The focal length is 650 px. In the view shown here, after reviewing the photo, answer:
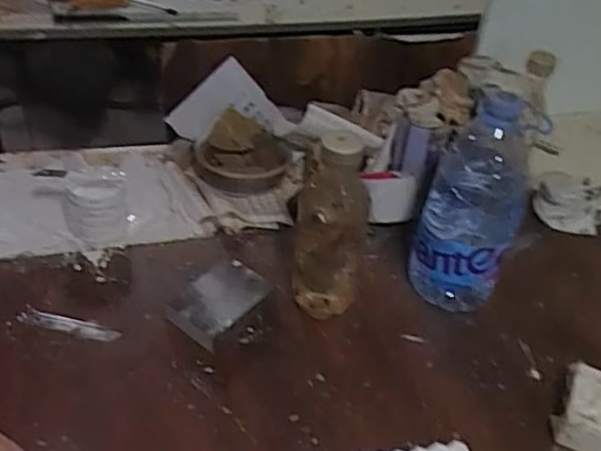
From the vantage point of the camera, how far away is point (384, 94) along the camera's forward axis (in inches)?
49.64

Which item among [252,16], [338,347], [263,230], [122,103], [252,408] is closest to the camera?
[252,408]

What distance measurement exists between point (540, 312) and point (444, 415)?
222 mm

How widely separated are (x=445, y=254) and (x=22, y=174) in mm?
656

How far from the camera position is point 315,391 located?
2.222ft

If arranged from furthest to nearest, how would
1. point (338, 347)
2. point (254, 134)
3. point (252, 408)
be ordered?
point (254, 134)
point (338, 347)
point (252, 408)

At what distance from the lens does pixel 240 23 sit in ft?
6.654

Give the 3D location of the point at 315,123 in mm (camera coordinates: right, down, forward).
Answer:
(24, -164, 1051)

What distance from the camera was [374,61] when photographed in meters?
1.195

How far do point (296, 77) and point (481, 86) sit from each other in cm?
37.2

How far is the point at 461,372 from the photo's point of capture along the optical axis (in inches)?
27.81

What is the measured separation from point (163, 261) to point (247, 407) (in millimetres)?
262

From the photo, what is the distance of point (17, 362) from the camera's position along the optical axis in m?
0.697

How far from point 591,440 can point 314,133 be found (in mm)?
625

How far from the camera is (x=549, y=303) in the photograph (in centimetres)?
80.6

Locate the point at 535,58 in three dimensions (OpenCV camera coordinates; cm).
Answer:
(39.0, -27.7, 106.7)

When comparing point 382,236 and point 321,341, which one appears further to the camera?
point 382,236

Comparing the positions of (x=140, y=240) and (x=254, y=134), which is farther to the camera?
(x=254, y=134)

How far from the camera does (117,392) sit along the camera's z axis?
2.207 ft

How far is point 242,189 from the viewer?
99.0cm

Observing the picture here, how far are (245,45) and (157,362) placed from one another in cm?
73.1

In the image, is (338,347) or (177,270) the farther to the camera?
(177,270)

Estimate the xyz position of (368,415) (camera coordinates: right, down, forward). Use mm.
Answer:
(68, 192, 657)
